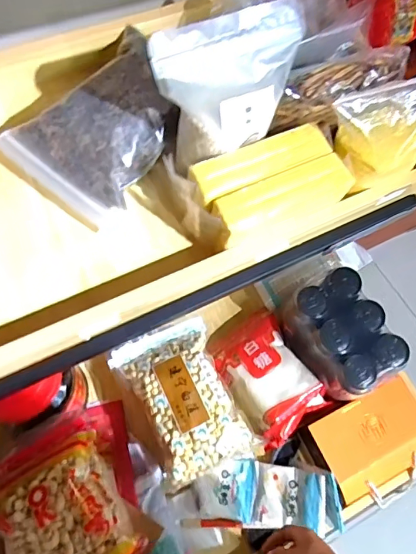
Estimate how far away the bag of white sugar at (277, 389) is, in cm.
80.9
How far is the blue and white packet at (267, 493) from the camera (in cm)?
74.4
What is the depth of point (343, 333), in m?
0.727
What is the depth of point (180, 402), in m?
0.681
